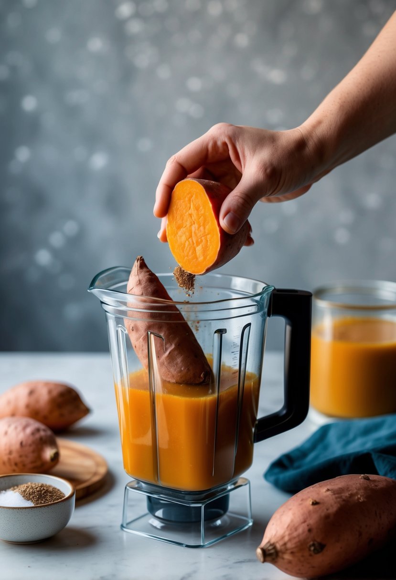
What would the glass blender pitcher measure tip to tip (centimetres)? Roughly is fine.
I'd put the glass blender pitcher at 23 cm.
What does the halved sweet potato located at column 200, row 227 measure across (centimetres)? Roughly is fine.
The halved sweet potato located at column 200, row 227: about 7 cm.
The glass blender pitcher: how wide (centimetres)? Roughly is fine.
About 16 cm.
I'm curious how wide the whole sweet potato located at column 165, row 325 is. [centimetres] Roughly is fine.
That'd be about 5 cm.
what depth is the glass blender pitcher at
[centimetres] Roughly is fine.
About 79 cm from the camera.
